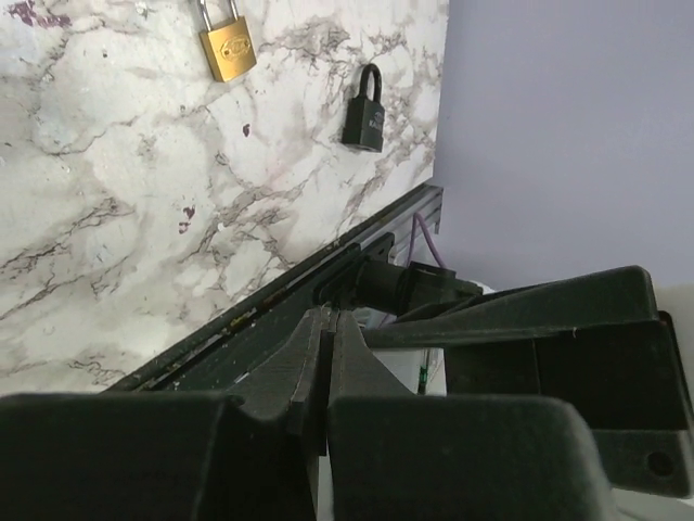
toward the brass padlock at [228, 43], the camera-relative depth direction for the black padlock at [365, 109]: closer
Taking the black padlock at [365, 109] as reference, the brass padlock at [228, 43] appears on the left side in the photo.
